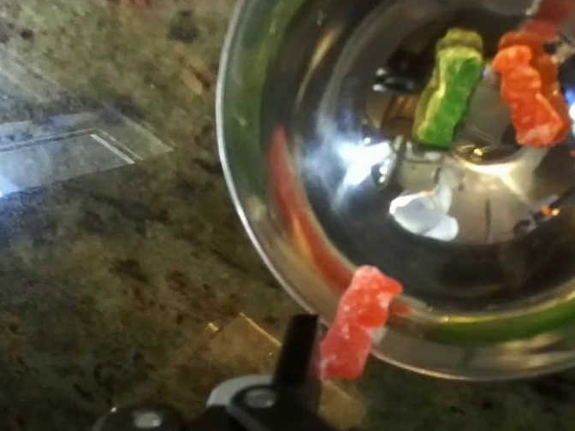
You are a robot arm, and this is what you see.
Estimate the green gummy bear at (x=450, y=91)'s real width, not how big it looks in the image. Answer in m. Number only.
0.013
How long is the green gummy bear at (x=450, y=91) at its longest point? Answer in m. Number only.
0.030
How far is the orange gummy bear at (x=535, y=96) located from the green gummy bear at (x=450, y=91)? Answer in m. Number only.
0.024
